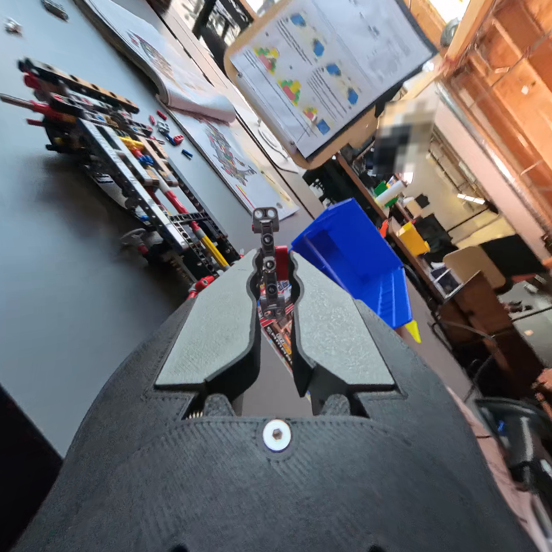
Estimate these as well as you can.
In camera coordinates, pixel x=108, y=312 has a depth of 0.167 m.
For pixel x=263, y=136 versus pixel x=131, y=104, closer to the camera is pixel x=131, y=104.
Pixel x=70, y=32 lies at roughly 0.306 m from the camera.
